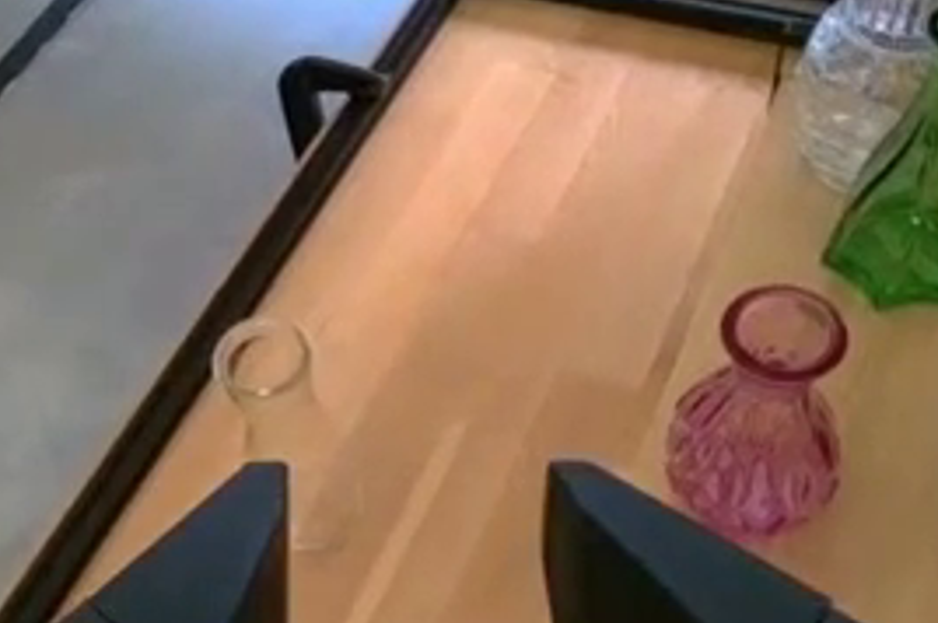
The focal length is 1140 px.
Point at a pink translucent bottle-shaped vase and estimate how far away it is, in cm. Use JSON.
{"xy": [754, 460], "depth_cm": 38.9}
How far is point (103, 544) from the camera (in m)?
0.639
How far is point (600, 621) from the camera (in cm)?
9.0
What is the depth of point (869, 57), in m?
0.467
